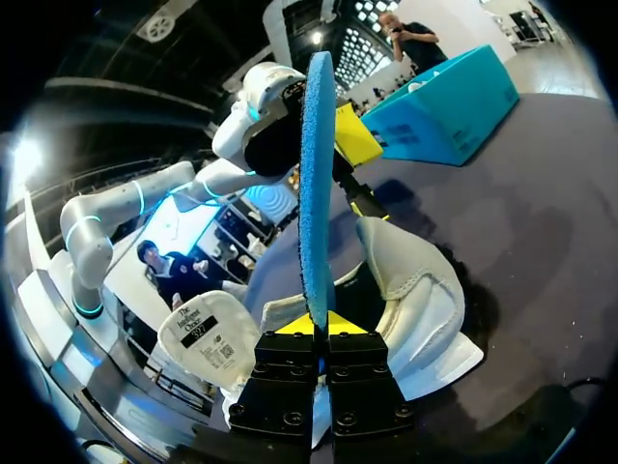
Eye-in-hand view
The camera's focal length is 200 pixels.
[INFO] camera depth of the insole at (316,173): 2.7 in
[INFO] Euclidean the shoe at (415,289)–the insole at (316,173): 2.8 in
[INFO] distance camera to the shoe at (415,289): 3.6 in
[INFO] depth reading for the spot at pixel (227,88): 173.6 in
